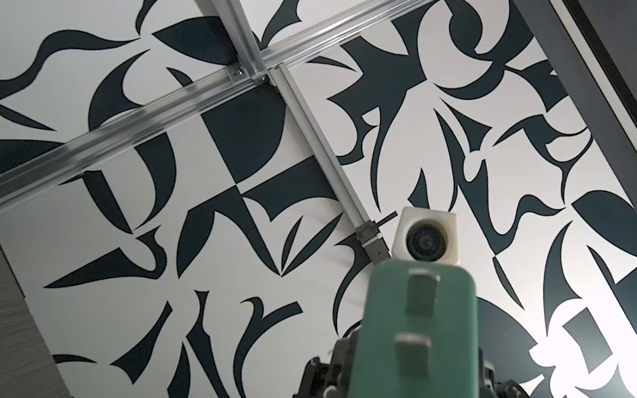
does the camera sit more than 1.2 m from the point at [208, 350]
nope
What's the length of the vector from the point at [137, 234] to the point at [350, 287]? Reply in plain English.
~0.346 m
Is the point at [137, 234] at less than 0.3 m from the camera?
nope
